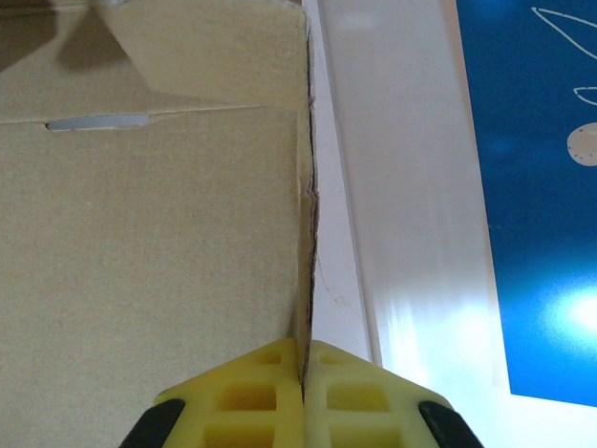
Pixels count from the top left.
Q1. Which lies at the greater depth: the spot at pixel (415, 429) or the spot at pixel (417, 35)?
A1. The spot at pixel (417, 35).

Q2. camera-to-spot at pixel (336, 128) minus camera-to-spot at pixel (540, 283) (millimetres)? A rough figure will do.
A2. 94 mm.

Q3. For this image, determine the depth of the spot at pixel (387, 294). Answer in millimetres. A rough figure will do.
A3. 434 mm.

